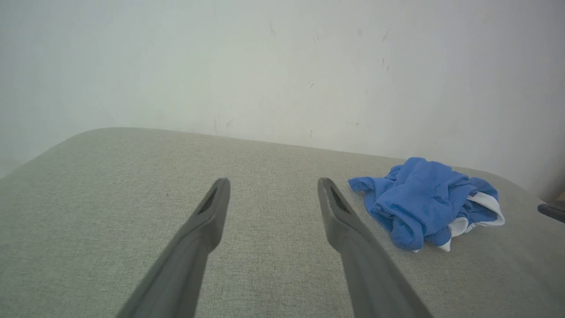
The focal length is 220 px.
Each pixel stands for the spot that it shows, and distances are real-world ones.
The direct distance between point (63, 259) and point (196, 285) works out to 216mm.
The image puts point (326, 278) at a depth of 214mm.
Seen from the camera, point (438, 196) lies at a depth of 255mm.
